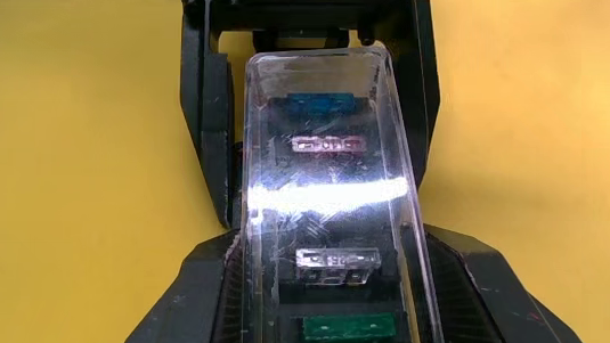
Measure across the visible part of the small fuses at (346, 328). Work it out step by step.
Actual size ≈ 1.7 cm
Opposite edges: (304, 330), (395, 327)
Size in pixels = √((395 − 304)² + (330 − 327)²) = 91 px
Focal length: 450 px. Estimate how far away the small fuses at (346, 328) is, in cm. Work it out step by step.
Distance = focal length × actual size / size in pixels = 450 × 1.7 / 91 = 8.4 cm
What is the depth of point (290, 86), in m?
0.114
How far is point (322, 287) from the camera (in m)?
0.088
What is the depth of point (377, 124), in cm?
11.0
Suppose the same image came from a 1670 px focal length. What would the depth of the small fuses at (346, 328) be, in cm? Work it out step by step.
Distance = focal length × actual size / size in pixels = 1670 × 1.7 / 91 = 31.2 cm
